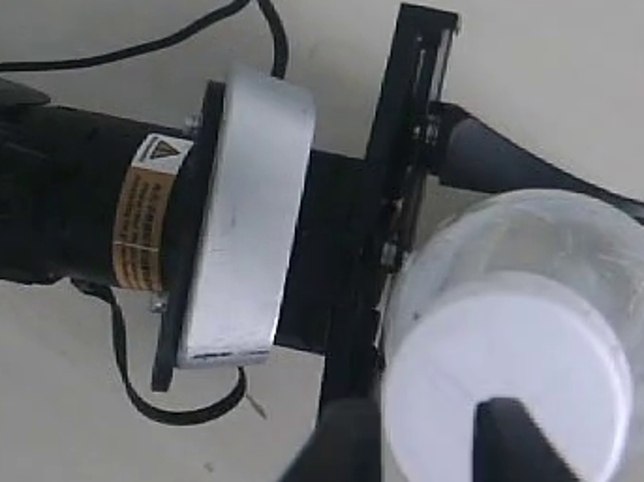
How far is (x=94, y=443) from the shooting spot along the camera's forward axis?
42.1cm

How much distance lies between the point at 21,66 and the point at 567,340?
34.9cm

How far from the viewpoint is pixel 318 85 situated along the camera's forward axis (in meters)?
0.398

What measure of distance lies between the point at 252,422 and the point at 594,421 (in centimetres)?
26.7

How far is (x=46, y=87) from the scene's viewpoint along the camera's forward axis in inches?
17.11

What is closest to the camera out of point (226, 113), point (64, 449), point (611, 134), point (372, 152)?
point (226, 113)

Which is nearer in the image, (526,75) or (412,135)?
(412,135)

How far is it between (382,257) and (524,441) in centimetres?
18.9

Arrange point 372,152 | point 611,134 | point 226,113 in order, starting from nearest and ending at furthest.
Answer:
1. point 226,113
2. point 372,152
3. point 611,134

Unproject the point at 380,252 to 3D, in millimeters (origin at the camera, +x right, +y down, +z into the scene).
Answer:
(18, 4, 289)

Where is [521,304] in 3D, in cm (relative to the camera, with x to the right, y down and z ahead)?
(3.3, 1.1, 15.2)

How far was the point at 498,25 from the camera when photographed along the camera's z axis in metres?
0.376

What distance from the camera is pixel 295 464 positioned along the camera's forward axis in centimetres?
10.0

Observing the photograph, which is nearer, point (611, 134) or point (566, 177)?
point (566, 177)

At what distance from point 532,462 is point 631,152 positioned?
28.8cm

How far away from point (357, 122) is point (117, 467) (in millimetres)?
182

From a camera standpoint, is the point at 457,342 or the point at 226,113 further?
the point at 226,113

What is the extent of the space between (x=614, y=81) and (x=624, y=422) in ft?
0.797

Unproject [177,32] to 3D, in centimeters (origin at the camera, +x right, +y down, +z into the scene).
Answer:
(-6.3, -9.2, 41.7)

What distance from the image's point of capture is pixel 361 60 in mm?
393

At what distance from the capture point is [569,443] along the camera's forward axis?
0.150 metres

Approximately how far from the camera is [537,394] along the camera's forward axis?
0.151 metres

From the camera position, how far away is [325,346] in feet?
0.984
